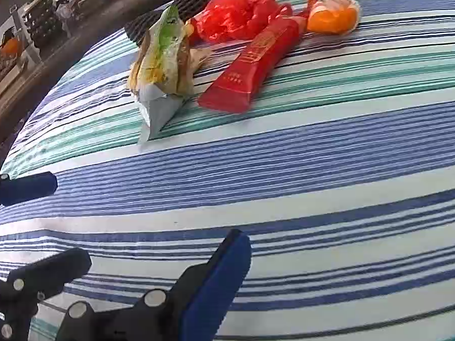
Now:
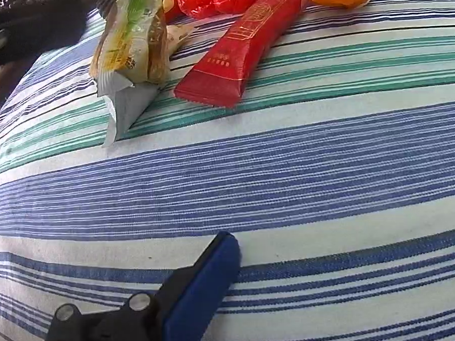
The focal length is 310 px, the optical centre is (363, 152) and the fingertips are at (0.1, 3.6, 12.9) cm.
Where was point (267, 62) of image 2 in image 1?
[271, 79]
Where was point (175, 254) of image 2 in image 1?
[196, 219]
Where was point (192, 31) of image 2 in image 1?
[210, 54]
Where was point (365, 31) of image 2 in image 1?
[351, 53]
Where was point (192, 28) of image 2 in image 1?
[209, 52]
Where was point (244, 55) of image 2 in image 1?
[252, 74]
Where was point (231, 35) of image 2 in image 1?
[242, 59]
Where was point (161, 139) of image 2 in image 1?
[186, 138]
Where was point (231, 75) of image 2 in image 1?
[242, 89]
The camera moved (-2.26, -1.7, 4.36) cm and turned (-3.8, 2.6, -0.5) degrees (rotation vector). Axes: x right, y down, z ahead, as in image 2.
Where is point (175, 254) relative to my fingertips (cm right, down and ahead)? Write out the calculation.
In image 1: (196, 219)
Lens distortion: too large to triangulate
Depth ≈ 11.0 cm
Right of the camera ≈ -8.1 cm
Down from the camera ≈ 4.4 cm
Offset = (right, down, depth) - fingertips = (-8.1, 4.4, 11.0) - (0.1, 3.6, 12.9) = (-8.2, 0.8, -1.9) cm
Between the fingers? no
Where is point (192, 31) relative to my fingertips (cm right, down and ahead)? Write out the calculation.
In image 1: (210, 54)
Lens distortion: too large to triangulate
Depth ≈ 20.9 cm
Right of the camera ≈ -13.9 cm
Down from the camera ≈ -9.8 cm
Offset = (right, down, depth) - fingertips = (-13.9, -9.8, 20.9) - (0.1, 3.6, 12.9) = (-14.0, -13.4, 8.0) cm
Between the fingers? no
